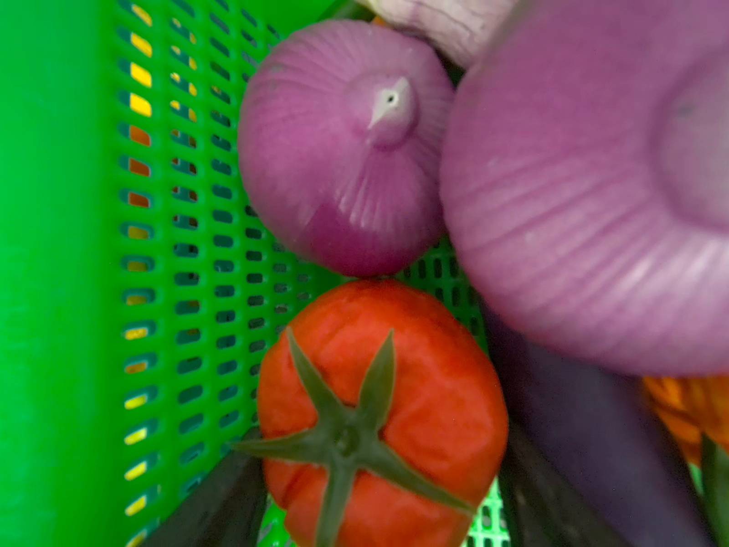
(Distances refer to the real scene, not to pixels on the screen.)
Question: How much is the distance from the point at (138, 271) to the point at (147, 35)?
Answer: 2.4 in

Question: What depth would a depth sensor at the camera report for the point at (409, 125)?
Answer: 3.1 in

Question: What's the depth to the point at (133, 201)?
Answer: 3.4 in

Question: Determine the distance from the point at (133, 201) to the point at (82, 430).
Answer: 2.1 in

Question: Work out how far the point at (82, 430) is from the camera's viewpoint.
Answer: 2.8 in

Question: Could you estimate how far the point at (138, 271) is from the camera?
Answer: 3.4 in

